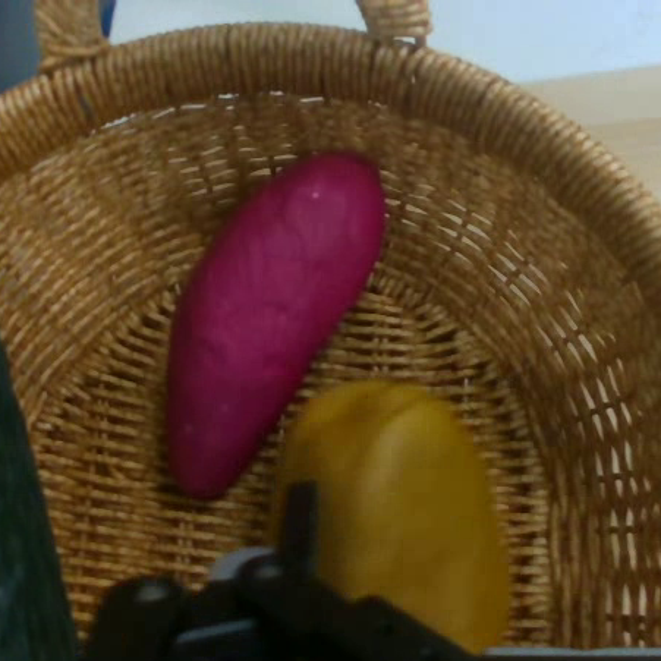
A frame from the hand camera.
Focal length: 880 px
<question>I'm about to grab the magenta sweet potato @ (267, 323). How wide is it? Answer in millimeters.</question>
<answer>44 mm wide.</answer>
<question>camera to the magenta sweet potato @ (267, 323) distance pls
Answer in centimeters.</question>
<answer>Somewhere near 24.8 cm.</answer>
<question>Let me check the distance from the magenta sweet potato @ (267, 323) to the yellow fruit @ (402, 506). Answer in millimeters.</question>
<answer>~66 mm</answer>
